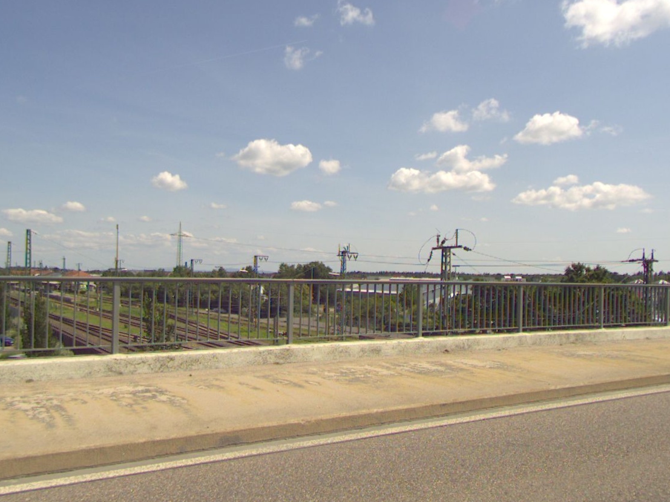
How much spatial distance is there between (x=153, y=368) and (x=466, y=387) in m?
3.66

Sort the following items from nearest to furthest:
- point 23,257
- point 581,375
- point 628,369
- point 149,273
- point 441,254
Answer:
point 149,273 < point 581,375 < point 628,369 < point 441,254 < point 23,257

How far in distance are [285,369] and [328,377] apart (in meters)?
0.69

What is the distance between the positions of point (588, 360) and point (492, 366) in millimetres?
1947

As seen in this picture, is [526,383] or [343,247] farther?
[343,247]

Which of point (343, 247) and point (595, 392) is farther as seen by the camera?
point (343, 247)

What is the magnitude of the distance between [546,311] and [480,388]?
5.79 metres

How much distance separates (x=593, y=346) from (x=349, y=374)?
18.2ft

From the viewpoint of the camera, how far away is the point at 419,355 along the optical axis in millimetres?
8956

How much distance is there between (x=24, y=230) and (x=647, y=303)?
176 feet

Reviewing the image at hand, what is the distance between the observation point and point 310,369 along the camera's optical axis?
7.59 metres

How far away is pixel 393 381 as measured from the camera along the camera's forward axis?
6.88m

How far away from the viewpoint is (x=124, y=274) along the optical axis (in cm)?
706

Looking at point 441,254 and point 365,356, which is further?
point 441,254

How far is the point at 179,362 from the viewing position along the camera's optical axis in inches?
287

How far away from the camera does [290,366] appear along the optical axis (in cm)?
769

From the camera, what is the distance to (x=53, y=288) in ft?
21.4

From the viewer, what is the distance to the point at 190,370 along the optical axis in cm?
714

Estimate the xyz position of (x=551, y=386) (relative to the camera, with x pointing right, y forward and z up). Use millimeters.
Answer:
(2609, 7567, -1602)

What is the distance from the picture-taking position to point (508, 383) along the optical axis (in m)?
7.20

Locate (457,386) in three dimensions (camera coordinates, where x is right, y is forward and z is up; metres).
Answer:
(1.36, 6.86, -1.47)

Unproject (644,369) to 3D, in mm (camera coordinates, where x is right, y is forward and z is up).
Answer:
(4300, 8854, -1612)

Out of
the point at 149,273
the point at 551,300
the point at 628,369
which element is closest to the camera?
the point at 149,273
